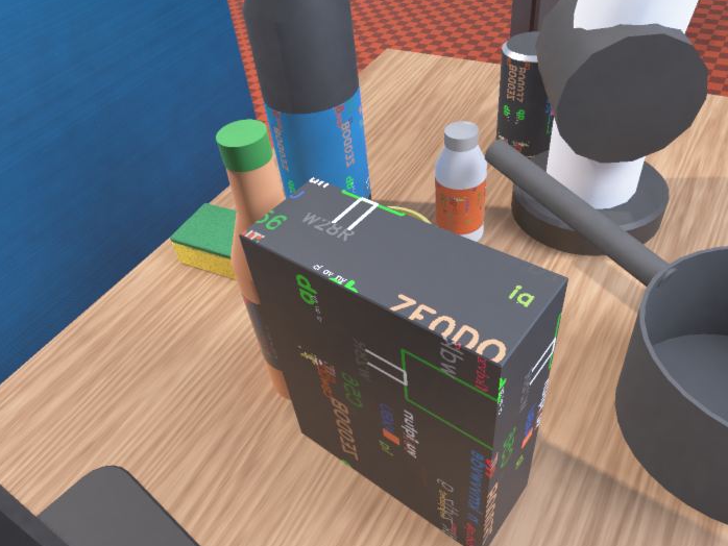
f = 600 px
<question>Now find how far the box near (409, 351) is from the bottle near (461, 181).</question>
<answer>29.7 cm</answer>
<question>Has the bottle near (461, 181) got more than 100 cm of space between it and the camera?</question>
<answer>no</answer>
<question>I'm trying to figure out if the box near (409, 351) or the can near (523, 98) is closer to the camera. Which?</question>
<answer>the box</answer>
<question>What is the true 3D distance from the can near (523, 98) to the surface at (655, 349)?</question>
<answer>30.1 cm</answer>
<question>How much distance separates the camera from the surface at (713, 242)?</question>
<answer>57.1 cm</answer>
<question>does the surface at (663, 79) sit further than 30 cm away from the lens</question>
<answer>yes</answer>
<question>Let me check the distance from the surface at (417, 180) to the surface at (713, 242).</question>
<answer>30.0 cm</answer>
